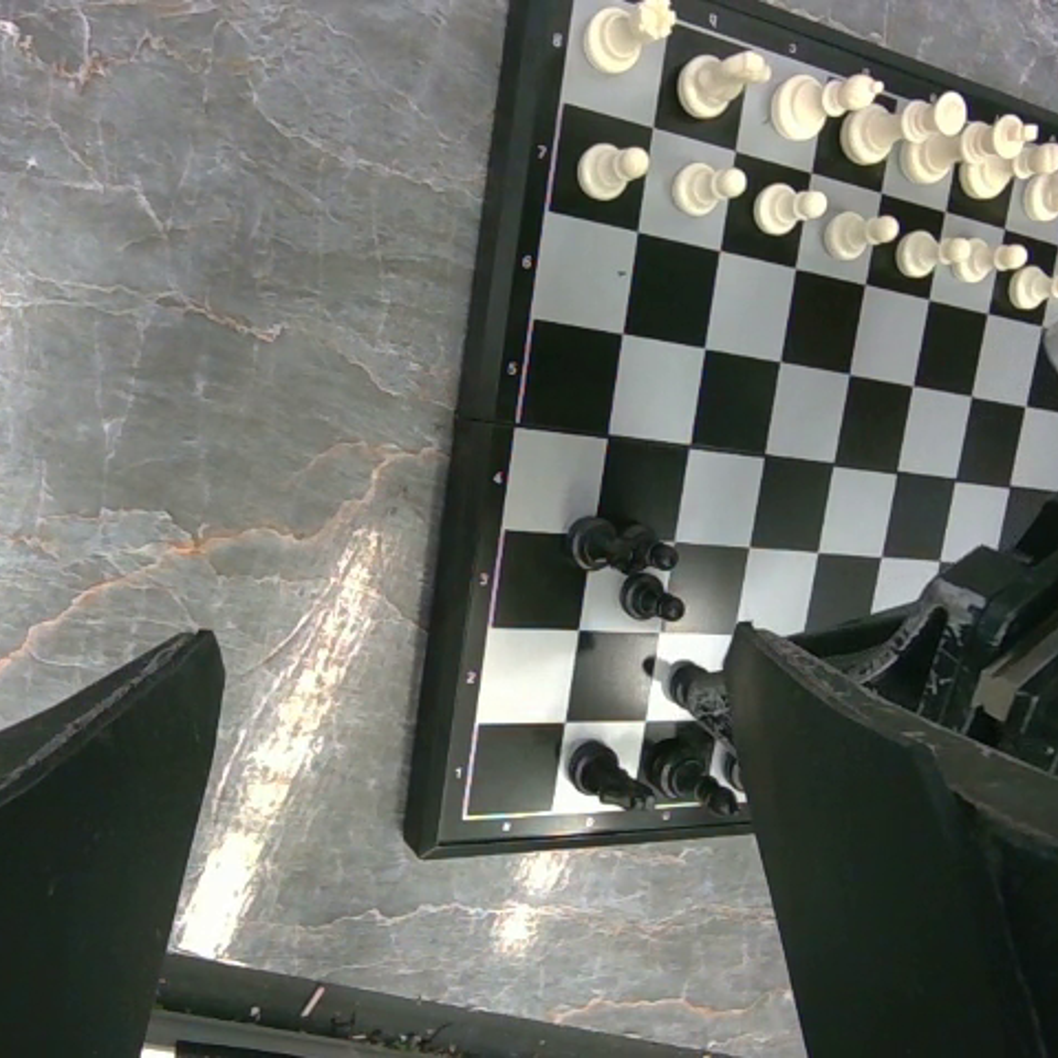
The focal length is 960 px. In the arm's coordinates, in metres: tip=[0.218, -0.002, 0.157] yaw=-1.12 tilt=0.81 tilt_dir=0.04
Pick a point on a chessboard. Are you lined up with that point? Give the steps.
Chessboard: pixel (763, 397)
Where the gripper would land, going straight down: (282, 523)
Error right in the image: about 0.161 m
Error up in the image: about 0.037 m
Image right, in the arm's axes = (cos(yaw), sin(yaw)) = (cos(-1.12), sin(-1.12)) = (0.436, -0.900)
Image up, in the arm's axes = (-sin(yaw), cos(yaw)) = (0.900, 0.436)
Move = error right * image right + error up * image up = 0.161 * (0.436, -0.900) + 0.037 * (0.900, 0.436) = (0.103, -0.129) m
Goal = tip + move = (0.218, -0.002) + (0.103, -0.129) = (0.321, -0.131) m
Length of the move = sqrt(0.103^2 + (-0.129)^2) = 0.165 m
Lined up (within 0.02 m)? 0.165 >= 0.02, so no
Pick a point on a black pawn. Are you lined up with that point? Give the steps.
Black pawn: pixel (596, 772)
Where the gripper would land, going straight down: (282, 523)
Error right in the image: about 0.099 m
Error up in the image: about -0.088 m
Image right, in the arm's axes = (cos(yaw), sin(yaw)) = (cos(-1.12), sin(-1.12)) = (0.436, -0.900)
Image up, in the arm's axes = (-sin(yaw), cos(yaw)) = (0.900, 0.436)
Move = error right * image right + error up * image up = 0.099 * (0.436, -0.900) + (-0.088) * (0.900, 0.436) = (-0.036, -0.127) m
Goal = tip + move = (0.218, -0.002) + (-0.036, -0.127) = (0.182, -0.129) m
Length of the move = sqrt((-0.036)^2 + (-0.127)^2) = 0.132 m
Lined up (within 0.02 m)? 0.132 >= 0.02, so no
